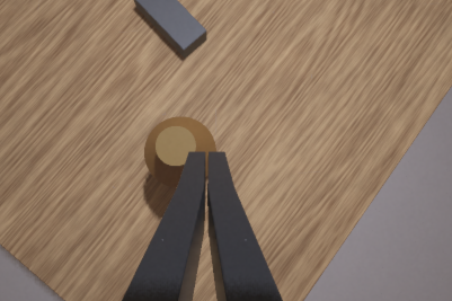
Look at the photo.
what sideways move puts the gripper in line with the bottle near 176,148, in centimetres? 2.4 to the left
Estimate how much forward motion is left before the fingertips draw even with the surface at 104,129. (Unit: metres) 0.227
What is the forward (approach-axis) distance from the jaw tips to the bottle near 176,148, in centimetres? 9.0
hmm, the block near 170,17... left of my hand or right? left
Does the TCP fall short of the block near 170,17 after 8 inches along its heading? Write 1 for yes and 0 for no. 1
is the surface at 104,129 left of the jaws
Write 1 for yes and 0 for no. 1
